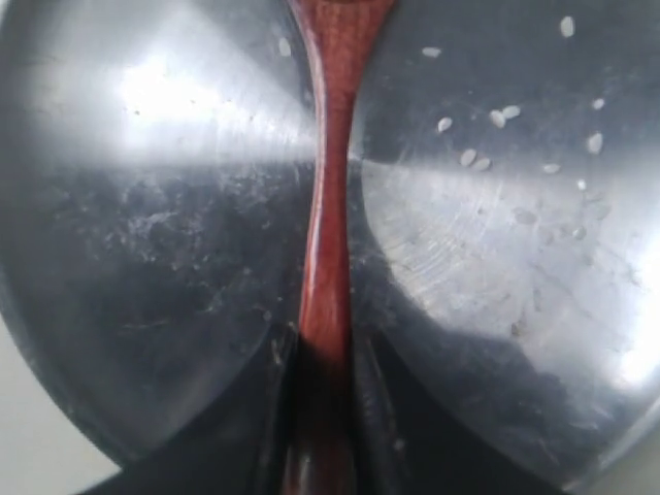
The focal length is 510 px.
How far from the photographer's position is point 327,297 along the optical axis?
0.362 feet

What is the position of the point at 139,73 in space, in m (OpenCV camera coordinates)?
(-0.052, -0.042, 0.141)

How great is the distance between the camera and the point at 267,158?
0.143 metres

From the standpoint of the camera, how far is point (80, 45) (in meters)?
0.137

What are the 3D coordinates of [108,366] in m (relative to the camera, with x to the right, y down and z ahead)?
(-0.059, 0.038, 0.138)

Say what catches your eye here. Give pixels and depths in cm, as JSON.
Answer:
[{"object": "spoon", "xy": [328, 205], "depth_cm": 11.5}, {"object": "plate", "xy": [155, 258], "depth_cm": 14.2}]

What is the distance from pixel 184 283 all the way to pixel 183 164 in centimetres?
3.3

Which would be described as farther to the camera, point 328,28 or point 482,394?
point 482,394

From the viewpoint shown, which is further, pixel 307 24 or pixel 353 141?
pixel 353 141

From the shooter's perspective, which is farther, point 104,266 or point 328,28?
point 104,266

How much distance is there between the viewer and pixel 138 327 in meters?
0.140

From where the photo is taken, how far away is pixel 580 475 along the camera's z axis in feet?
0.428

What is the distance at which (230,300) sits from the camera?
14.3cm

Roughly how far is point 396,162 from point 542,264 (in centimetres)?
5.0

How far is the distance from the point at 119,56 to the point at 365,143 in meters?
0.071

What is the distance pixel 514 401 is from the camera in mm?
141

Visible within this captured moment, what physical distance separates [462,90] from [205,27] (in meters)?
0.073

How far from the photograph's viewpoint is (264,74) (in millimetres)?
142
